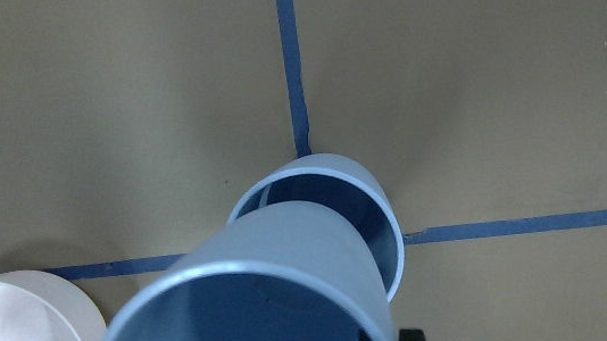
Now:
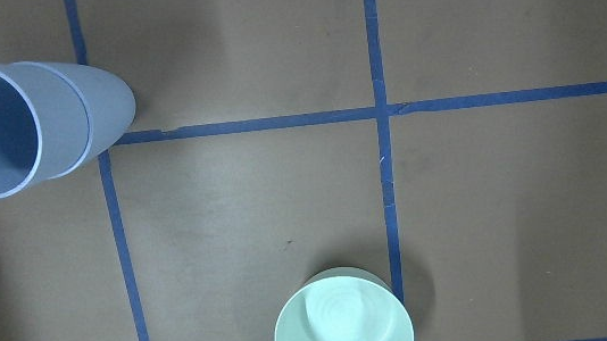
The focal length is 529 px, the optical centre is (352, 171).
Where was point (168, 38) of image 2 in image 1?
[424, 111]
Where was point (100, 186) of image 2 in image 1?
hidden
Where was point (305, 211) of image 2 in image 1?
[590, 340]
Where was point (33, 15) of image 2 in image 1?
[241, 82]
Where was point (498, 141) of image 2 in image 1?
out of view
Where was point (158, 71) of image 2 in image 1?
[406, 154]
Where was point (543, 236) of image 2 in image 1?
out of view
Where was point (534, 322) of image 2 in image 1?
out of view
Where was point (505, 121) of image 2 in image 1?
out of view
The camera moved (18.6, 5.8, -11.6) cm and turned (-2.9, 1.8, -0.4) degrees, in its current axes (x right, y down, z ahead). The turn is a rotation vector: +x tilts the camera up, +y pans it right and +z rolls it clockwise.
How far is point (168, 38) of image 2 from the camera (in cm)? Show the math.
In image 1: (424, 111)
Lens distortion: small
Without the rotation = (424, 111) rotated by (2.9, -1.8, 0.4) degrees = (408, 84)
Parallax in x = 408 − 168 = 240 px
Pixels from centre = 408 − 352 = 56 px
Depth = (focal length × move right − pixels from centre × move ahead) / parallax = (529 × 18.6 − 56 × (-11.6)) / 240 = (9839.4 − (-649.6)) / 240 = 10489 / 240 = 43.7 cm
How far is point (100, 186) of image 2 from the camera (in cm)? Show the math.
In image 1: hidden, so can't triangulate
Estimated depth ≈ 47.2 cm
